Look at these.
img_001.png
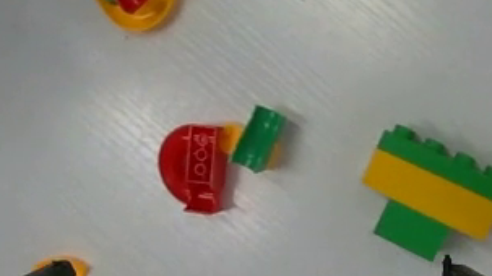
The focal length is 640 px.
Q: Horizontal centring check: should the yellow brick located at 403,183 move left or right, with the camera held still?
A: left
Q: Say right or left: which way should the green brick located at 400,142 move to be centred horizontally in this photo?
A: left
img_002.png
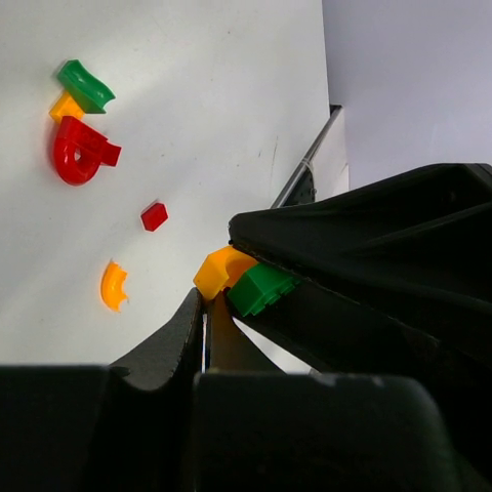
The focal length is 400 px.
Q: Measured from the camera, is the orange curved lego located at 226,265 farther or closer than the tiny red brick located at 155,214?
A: closer
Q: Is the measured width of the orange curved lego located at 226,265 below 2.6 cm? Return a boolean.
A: true
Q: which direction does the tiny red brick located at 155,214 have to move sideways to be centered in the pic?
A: right
